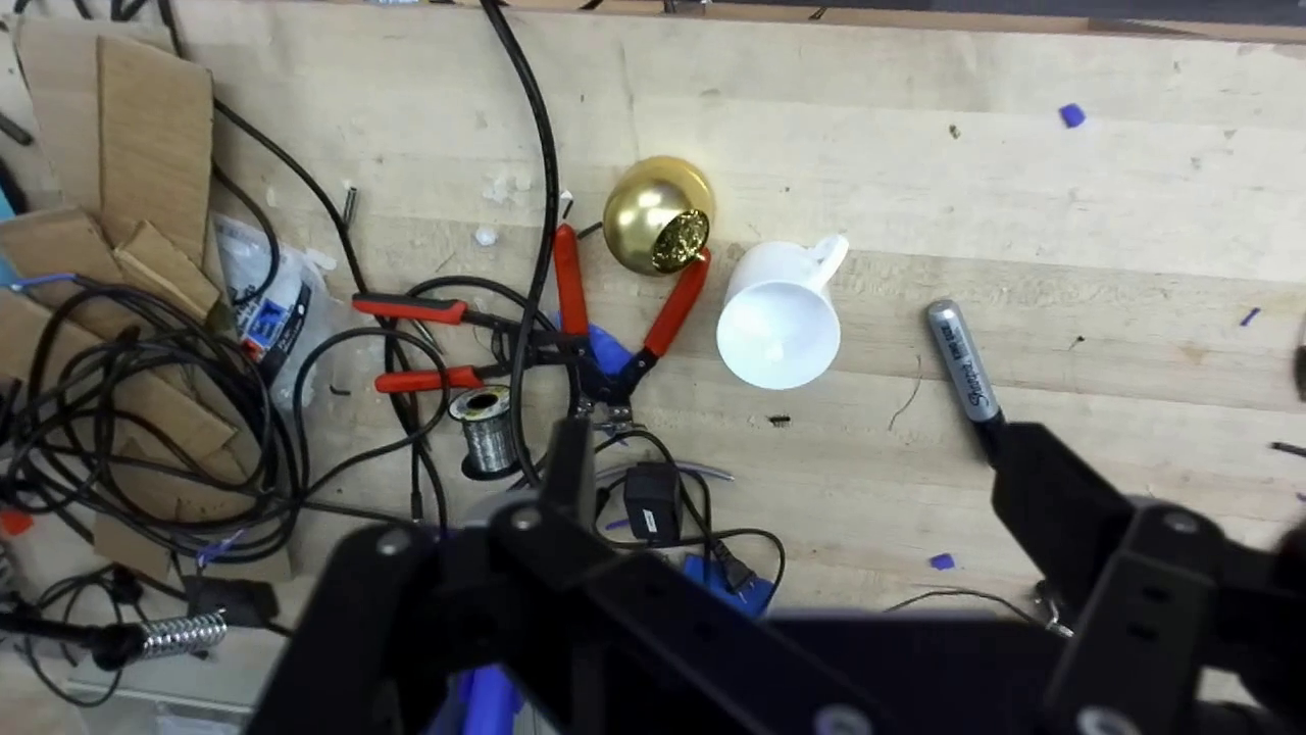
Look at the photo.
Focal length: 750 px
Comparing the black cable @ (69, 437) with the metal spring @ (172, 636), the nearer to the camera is the black cable.
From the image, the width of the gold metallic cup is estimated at six centimetres.
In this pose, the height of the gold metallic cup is seven centimetres.
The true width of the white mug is seven centimetres.
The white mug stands eight centimetres high.
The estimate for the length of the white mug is ten centimetres.
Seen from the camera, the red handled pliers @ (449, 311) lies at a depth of fifty-four centimetres.
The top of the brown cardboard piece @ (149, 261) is four centimetres above the table.
